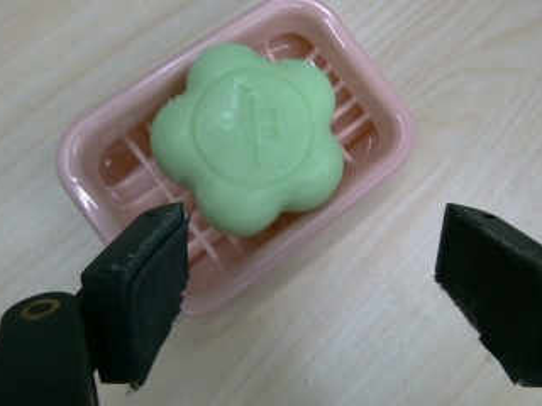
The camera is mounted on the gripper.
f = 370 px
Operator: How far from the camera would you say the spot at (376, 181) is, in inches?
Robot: The depth is 5.5 inches.
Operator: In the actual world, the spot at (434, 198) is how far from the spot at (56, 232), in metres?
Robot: I'd say 0.173 metres.
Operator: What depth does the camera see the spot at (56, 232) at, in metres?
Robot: Estimated at 0.159 metres.
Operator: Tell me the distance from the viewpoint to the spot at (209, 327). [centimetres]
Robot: The camera is 15.9 centimetres from the spot at (209, 327).
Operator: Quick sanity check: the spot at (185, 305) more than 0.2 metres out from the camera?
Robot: No.
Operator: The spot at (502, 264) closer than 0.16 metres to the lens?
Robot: Yes.
